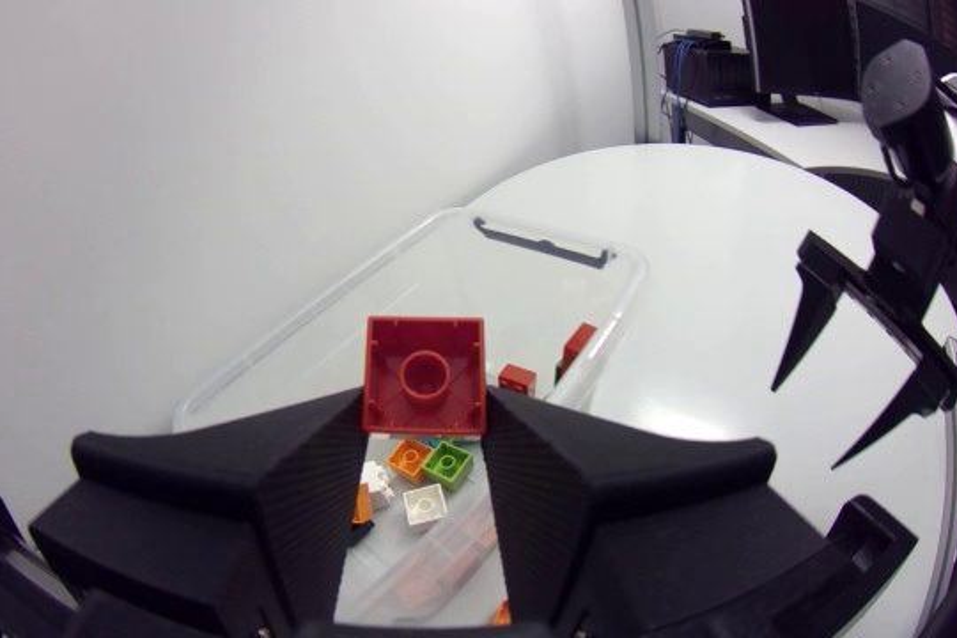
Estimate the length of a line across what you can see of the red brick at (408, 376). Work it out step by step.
Physical size ~ 3.1 cm
Edge pixels: (364, 376), (482, 376)
Size in pixels = 482 - 364 = 118 px
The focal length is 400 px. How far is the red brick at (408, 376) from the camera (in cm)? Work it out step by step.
Distance = focal length * physical size / size in pixels = 400 * 3.1 / 118 = 10.5 cm
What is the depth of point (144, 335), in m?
0.41
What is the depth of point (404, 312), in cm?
33.0
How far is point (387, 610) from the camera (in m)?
0.12
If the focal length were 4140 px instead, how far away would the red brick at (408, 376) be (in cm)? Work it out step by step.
Distance = focal length * physical size / size in pixels = 4140 * 3.1 / 118 = 108.8 cm
